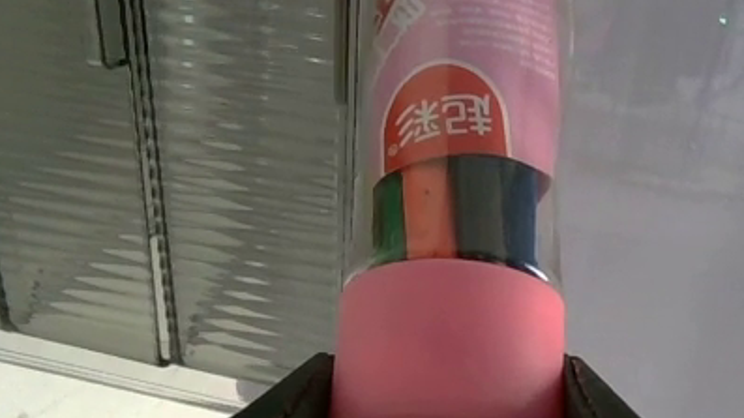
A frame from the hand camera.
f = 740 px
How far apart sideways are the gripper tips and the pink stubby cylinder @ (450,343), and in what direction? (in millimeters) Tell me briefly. About 2 millimetres to the right, I think.
